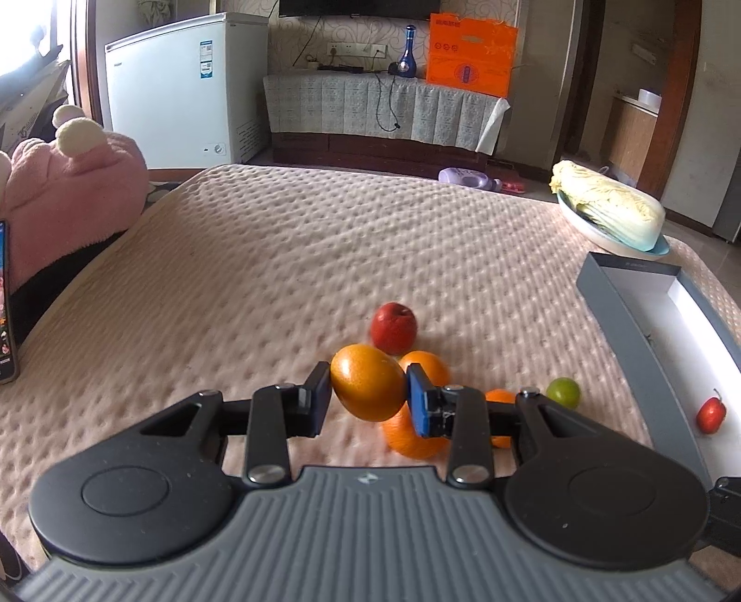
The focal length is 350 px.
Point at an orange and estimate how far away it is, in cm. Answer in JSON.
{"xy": [369, 381], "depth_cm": 13.4}
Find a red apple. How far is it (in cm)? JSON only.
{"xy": [394, 322], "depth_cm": 23.1}
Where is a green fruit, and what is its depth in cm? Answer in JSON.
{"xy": [564, 391], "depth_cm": 19.7}
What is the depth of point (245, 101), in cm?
154.0
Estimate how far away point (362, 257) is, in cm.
33.6
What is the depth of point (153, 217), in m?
0.369
